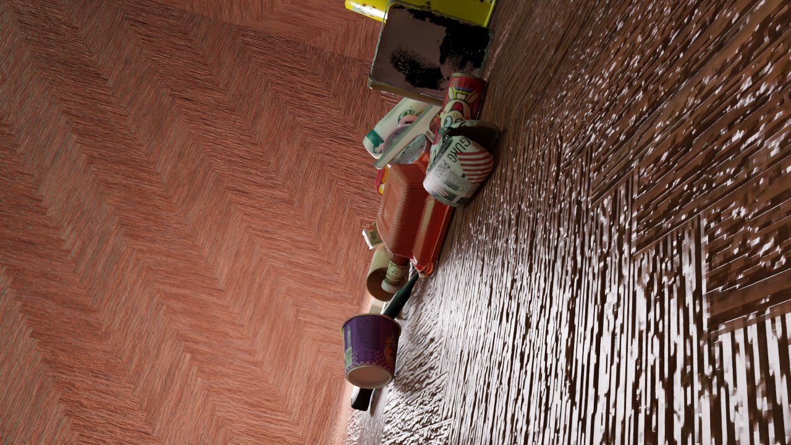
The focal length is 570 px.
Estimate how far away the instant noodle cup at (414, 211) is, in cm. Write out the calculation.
Opposite edges: (421, 160), (422, 276)
True size ~ 18.3 cm
Size in the image = sqrt((422 - 421)**2 + (276 - 160)**2) = 116 px
Distance = focal length * true size / size in the image = 570 * 18.3 / 116 = 89.9 cm
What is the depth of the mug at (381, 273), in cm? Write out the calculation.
Opposite edges: (381, 244), (381, 312)
True size ~ 13.8 cm
Size in the image = 312 - 244 = 68 px
Distance = focal length * true size / size in the image = 570 * 13.8 / 68 = 115.7 cm
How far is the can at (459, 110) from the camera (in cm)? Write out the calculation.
Opposite edges: (467, 73), (431, 162)
True size ~ 14.1 cm
Size in the image = sqrt((467 - 431)**2 + (162 - 73)**2) = 96 px
Distance = focal length * true size / size in the image = 570 * 14.1 / 96 = 83.7 cm
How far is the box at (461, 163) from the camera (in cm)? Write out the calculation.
Opposite edges: (486, 122), (442, 203)
True size ~ 11.1 cm
Size in the image = sqrt((486 - 442)**2 + (203 - 122)**2) = 92 px
Distance = focal length * true size / size in the image = 570 * 11.1 / 92 = 68.8 cm
